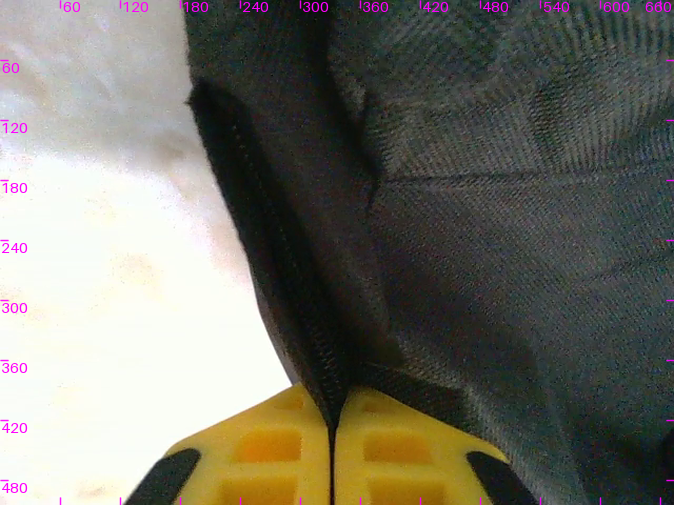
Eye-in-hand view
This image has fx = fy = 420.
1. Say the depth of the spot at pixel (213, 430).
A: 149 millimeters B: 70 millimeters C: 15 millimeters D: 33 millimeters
B
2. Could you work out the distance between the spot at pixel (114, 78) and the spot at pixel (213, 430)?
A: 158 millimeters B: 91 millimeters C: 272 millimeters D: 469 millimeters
A
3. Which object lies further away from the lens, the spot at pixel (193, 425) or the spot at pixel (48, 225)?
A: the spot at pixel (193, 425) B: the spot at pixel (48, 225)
A
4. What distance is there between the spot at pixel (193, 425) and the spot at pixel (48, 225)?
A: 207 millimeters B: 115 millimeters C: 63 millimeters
B
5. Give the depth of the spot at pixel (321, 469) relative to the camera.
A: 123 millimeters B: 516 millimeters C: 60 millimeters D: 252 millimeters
C
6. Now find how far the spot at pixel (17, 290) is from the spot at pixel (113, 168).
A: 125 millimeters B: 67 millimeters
B
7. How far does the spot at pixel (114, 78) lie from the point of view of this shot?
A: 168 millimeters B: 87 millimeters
A
